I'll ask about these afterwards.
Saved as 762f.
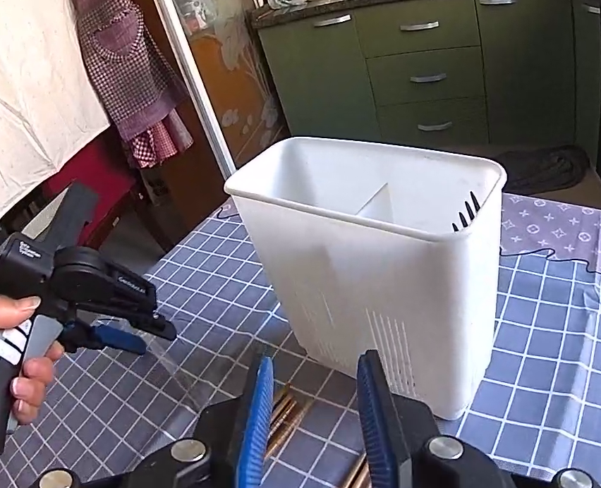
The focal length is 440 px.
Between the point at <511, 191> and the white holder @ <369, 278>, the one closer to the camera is the white holder @ <369, 278>.
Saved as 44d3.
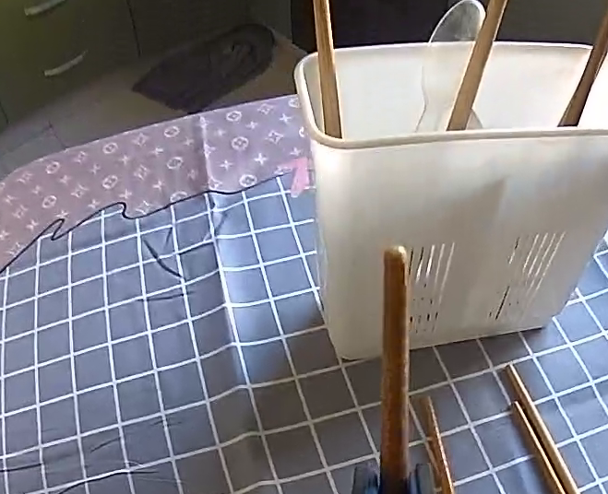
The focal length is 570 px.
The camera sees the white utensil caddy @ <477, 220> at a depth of 22 centimeters.
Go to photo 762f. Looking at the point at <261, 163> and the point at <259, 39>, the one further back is the point at <259, 39>.
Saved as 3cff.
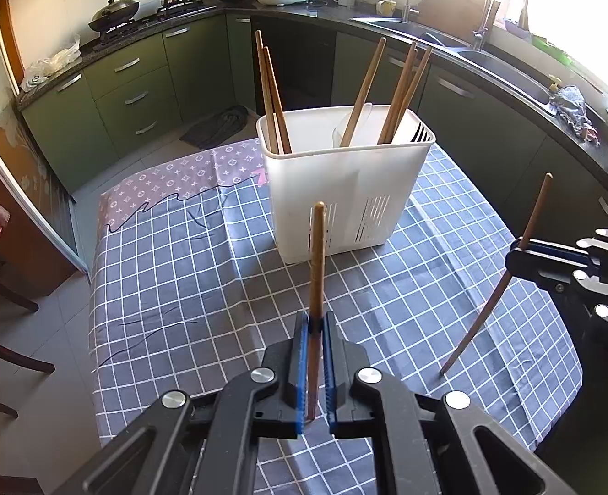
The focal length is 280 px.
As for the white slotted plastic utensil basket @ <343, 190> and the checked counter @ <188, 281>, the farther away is the checked counter.
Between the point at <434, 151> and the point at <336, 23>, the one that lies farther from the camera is the point at <336, 23>.
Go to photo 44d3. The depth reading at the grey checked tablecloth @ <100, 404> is 30 centimeters.
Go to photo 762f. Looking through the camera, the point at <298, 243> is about 22 centimeters away.
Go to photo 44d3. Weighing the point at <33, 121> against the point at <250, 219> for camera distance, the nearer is the point at <250, 219>.
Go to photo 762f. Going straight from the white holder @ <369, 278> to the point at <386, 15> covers 156 centimeters.
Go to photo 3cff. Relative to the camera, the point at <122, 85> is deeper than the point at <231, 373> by 86 centimeters.
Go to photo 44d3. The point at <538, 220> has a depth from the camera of 23 centimeters.
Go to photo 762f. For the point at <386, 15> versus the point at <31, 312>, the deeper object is the point at <386, 15>.
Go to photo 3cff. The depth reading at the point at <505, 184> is 70 centimeters.
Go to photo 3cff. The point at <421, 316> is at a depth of 29 centimeters.
